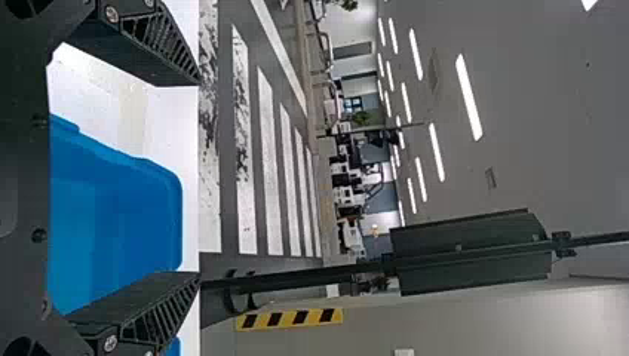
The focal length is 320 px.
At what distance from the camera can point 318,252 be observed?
19.702 feet

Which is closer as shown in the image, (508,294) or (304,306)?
(508,294)

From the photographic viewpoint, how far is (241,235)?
8.828 ft

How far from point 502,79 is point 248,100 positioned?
271.6 cm

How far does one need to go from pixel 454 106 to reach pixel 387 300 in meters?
3.509

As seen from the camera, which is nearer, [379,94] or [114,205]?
[114,205]

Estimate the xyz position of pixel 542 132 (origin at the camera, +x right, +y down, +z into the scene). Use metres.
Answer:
(1.979, -0.390, 2.831)

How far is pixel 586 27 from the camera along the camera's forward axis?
220.6cm

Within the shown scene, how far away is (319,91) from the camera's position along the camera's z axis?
7.253m

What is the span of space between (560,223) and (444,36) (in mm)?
3329

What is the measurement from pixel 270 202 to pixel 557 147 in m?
2.762

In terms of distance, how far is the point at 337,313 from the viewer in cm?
219.8

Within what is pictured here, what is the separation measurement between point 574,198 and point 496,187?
1.334m

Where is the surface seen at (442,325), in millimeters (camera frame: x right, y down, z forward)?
(789, 950, 2038)

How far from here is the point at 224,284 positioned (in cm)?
161.5

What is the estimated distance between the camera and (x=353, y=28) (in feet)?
23.328

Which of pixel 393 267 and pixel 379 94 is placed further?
pixel 379 94

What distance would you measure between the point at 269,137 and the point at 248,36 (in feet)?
3.924

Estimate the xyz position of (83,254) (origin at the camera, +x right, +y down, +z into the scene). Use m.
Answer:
(-0.262, 0.087, 0.356)

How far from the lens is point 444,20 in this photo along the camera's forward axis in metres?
4.800

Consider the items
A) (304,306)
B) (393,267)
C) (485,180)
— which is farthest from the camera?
(485,180)

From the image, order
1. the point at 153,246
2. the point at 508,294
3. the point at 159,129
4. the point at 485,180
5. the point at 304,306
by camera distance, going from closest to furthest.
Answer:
the point at 153,246 < the point at 159,129 < the point at 508,294 < the point at 304,306 < the point at 485,180

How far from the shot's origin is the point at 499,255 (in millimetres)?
1449
